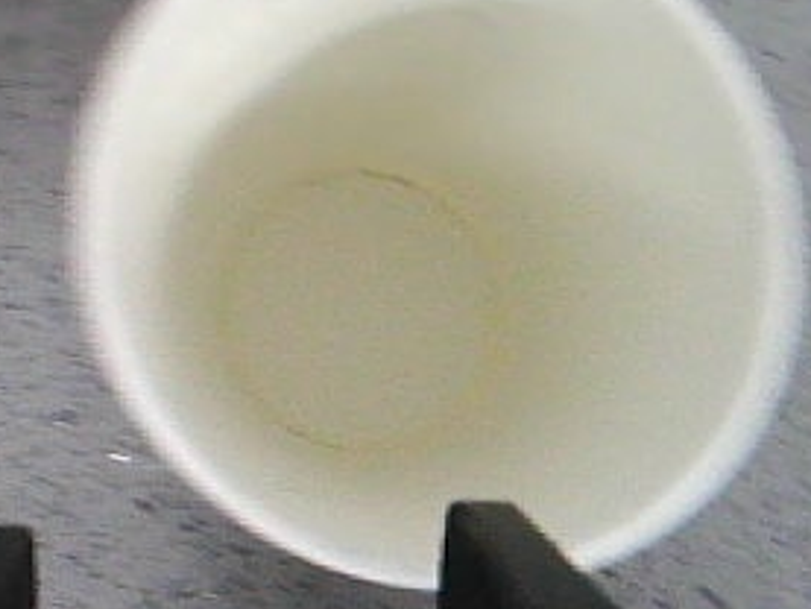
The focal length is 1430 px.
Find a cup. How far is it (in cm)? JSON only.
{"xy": [434, 226], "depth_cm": 31.1}
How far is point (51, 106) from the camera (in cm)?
31.5
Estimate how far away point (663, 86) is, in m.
0.199
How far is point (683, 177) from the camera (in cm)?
20.4
